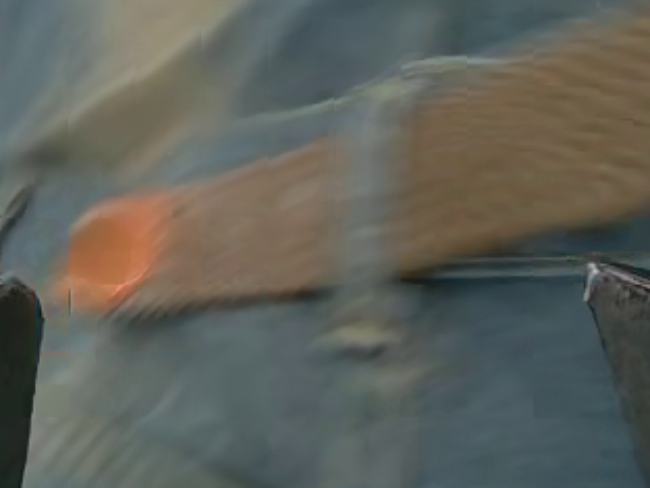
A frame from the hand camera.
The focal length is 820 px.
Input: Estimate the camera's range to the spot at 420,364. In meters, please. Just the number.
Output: 0.156
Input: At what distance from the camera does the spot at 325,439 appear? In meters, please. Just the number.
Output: 0.165
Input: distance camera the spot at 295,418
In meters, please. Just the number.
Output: 0.172
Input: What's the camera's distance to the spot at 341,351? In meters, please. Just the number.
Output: 0.168
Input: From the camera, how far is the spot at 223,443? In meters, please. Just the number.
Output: 0.183
